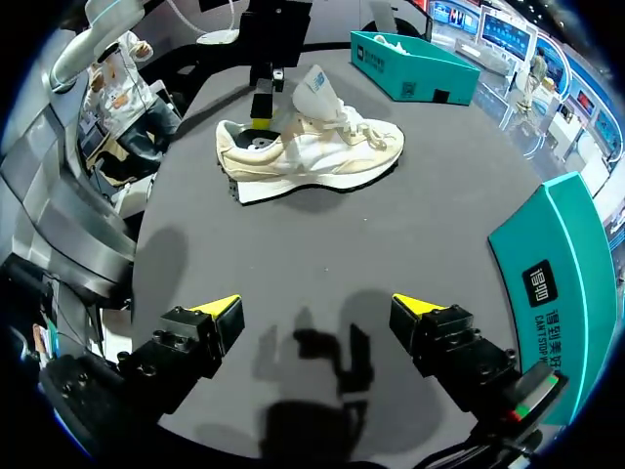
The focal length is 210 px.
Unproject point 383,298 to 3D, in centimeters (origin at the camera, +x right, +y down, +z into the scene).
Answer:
(8.2, 8.8, 22.9)

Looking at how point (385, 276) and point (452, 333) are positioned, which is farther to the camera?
point (385, 276)

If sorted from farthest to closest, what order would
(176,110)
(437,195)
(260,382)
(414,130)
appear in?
(176,110) > (414,130) > (437,195) > (260,382)

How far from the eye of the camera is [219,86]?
612 millimetres

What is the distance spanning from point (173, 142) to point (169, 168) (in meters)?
0.125

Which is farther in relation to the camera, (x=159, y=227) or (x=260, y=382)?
(x=159, y=227)

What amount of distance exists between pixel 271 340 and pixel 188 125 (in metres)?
0.600

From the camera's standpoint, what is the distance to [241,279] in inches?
10.02

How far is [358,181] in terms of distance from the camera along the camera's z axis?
0.297 metres

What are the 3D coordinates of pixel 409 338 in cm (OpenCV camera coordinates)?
(4.5, 5.4, 8.1)

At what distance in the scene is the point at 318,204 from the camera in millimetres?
301

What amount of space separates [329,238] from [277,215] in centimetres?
8.4

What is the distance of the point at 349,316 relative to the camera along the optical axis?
223mm

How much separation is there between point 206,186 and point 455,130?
56.7 centimetres

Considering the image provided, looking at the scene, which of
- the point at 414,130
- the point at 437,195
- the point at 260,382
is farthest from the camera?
the point at 414,130

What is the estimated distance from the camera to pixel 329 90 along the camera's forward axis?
0.704 feet

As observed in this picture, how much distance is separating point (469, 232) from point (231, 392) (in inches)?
15.89

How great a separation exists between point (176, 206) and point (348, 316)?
34.9 centimetres

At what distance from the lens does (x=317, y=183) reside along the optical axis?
301 mm

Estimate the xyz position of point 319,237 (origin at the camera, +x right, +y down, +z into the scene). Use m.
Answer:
(0.007, 0.016, 0.276)

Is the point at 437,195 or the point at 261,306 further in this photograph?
the point at 437,195

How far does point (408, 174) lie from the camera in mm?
317

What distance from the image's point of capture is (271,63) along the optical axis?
16.3cm
